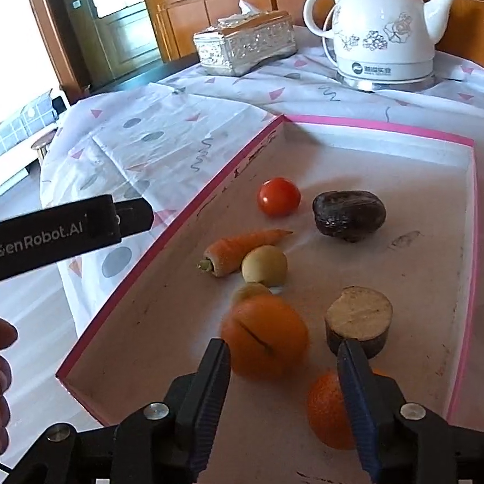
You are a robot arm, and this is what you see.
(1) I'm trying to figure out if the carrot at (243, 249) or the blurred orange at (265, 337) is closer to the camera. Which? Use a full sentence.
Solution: Out of the carrot at (243, 249) and the blurred orange at (265, 337), closest to the camera is the blurred orange.
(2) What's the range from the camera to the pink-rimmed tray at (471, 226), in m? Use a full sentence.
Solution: From the lens, the pink-rimmed tray at (471, 226) is about 0.188 m away.
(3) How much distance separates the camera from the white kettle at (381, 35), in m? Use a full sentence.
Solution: Along the camera's viewing axis, the white kettle at (381, 35) is 0.346 m out.
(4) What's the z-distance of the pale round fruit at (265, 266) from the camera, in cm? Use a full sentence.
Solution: The depth of the pale round fruit at (265, 266) is 19.1 cm.
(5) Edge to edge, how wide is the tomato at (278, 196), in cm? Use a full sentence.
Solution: The real-world width of the tomato at (278, 196) is close to 3.1 cm.
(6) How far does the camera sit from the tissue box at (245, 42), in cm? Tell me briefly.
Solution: The tissue box at (245, 42) sits 51.4 cm from the camera.
